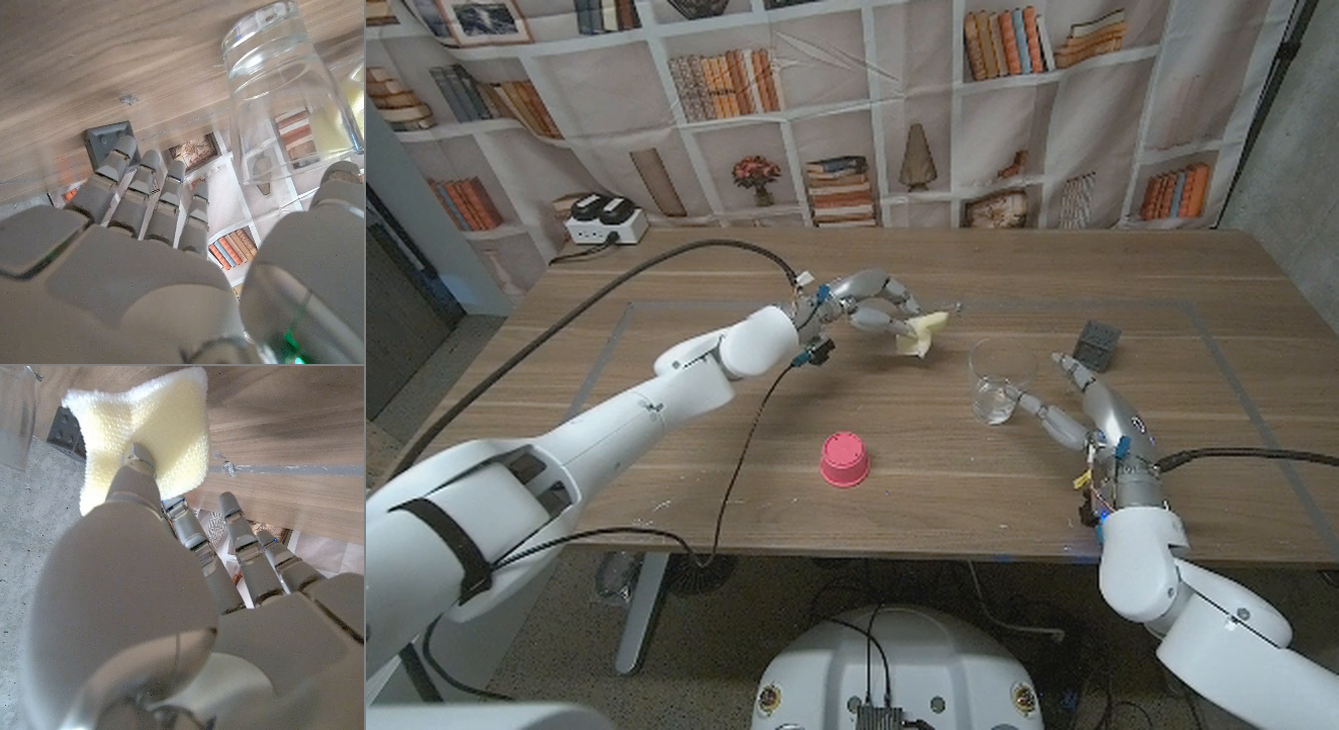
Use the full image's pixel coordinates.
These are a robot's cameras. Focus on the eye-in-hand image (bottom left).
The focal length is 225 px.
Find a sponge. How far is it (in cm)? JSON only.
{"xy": [147, 432], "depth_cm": 12.3}
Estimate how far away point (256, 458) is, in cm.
24.7
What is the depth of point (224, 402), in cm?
18.0
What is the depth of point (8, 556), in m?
0.684
